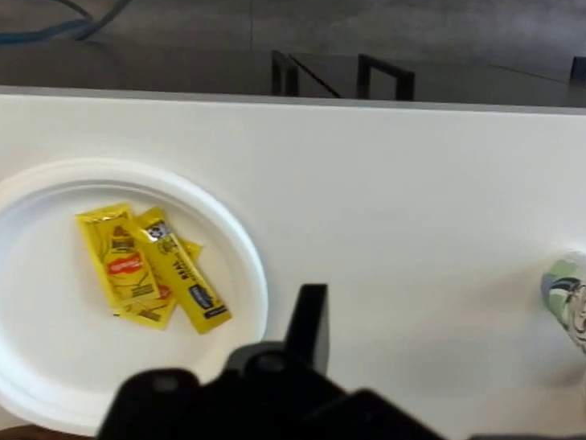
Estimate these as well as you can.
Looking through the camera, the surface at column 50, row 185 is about 433 millimetres away.
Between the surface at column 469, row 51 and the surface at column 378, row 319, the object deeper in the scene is the surface at column 469, row 51.
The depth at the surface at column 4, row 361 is 475 millimetres.
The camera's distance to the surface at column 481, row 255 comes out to 489 millimetres.
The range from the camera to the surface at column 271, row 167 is 453 millimetres.
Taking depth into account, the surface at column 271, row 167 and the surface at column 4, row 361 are 248 millimetres apart.
